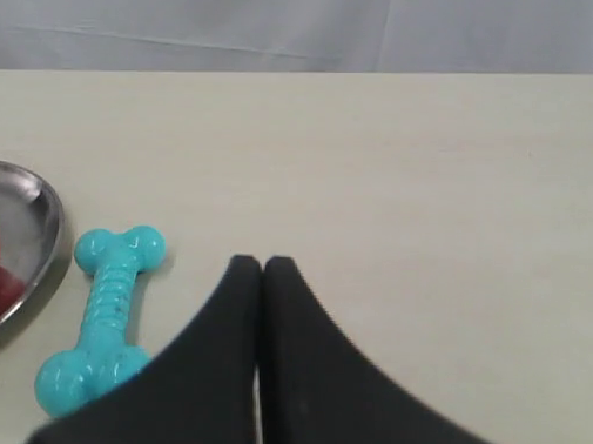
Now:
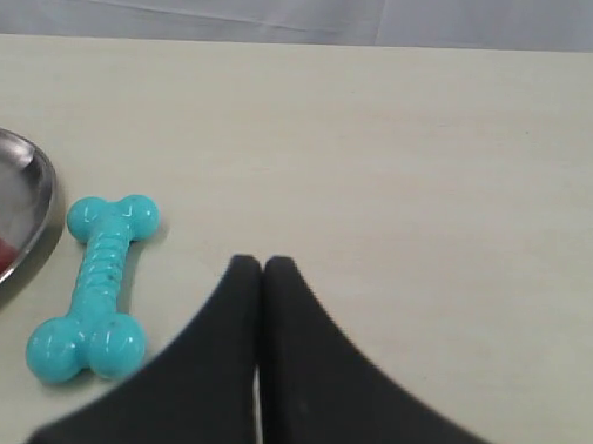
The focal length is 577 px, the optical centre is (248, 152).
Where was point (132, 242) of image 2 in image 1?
[139, 273]
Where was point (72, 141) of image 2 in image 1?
[78, 173]
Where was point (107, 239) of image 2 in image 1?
[114, 270]
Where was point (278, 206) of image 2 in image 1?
[284, 233]
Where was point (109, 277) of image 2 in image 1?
[117, 309]
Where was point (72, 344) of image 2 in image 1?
[80, 377]
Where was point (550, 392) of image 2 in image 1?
[561, 416]
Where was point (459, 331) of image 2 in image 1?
[468, 356]
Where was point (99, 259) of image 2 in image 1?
[106, 290]
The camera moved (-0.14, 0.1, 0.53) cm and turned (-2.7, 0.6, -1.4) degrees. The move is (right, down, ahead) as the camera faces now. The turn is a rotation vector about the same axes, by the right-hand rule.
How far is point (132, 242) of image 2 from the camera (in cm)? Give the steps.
Match in image 1: (139, 273)
Lens distortion: small
Without the rotation = (139, 273) rotated by (2.7, -0.6, 1.4) degrees = (131, 242)
Shift in x = 131 - 132 = -1 px, too small to triangulate
Depth: about 39.3 cm
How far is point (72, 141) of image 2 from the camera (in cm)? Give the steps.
Match in image 1: (78, 173)
Lens distortion: small
Without the rotation = (78, 173) rotated by (2.7, -0.6, 1.4) degrees = (71, 142)
Shift in x = 71 - 72 = -1 px, too small to triangulate
Depth: about 50.1 cm
